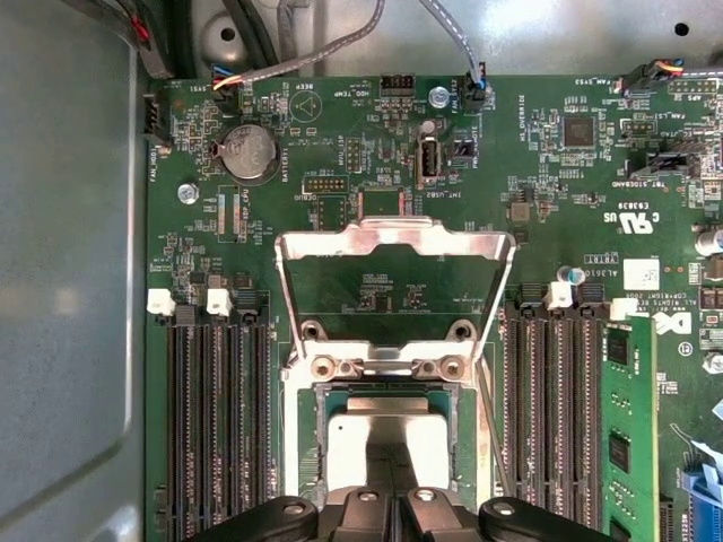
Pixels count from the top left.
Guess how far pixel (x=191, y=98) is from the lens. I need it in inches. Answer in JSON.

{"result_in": 7}

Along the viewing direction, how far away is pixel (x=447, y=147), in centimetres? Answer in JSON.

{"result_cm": 16}

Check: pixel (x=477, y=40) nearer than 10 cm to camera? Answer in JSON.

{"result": false}

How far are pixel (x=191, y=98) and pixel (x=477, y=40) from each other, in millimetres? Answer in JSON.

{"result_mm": 117}

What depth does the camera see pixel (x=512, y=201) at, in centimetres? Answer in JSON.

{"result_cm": 17}

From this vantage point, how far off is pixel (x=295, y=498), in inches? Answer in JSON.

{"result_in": 4}

